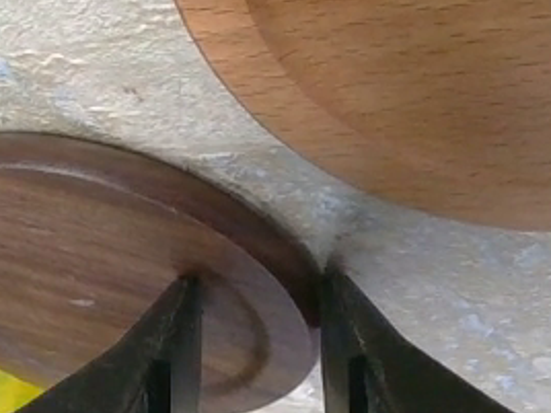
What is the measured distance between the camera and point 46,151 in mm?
130

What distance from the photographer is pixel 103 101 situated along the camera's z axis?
0.123 meters

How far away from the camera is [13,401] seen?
0.654 feet

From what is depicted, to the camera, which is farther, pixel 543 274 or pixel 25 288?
pixel 25 288

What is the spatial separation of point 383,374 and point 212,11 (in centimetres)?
4.8

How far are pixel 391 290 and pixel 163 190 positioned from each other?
0.047 meters

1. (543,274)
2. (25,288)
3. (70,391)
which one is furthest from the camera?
(25,288)

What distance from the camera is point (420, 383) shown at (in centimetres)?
9.3

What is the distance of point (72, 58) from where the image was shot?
0.385 feet

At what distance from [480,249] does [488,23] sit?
5.1 cm

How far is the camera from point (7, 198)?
5.44 inches

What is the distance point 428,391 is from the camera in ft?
0.296

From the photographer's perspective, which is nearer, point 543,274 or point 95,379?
point 95,379

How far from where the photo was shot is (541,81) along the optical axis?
97mm

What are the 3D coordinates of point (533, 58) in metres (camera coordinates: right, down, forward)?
(0.030, -0.017, 0.094)

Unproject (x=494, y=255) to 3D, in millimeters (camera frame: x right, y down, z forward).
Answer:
(36, 8, 135)

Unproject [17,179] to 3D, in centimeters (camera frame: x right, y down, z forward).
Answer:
(-4.3, -0.4, 13.4)

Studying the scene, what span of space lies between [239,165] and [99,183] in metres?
0.023

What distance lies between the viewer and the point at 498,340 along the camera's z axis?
0.154 meters

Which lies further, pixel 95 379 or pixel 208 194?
pixel 208 194

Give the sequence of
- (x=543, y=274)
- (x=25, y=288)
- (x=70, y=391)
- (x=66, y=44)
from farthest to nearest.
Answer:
(x=25, y=288) > (x=543, y=274) > (x=66, y=44) > (x=70, y=391)

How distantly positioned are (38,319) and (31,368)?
0.089 ft
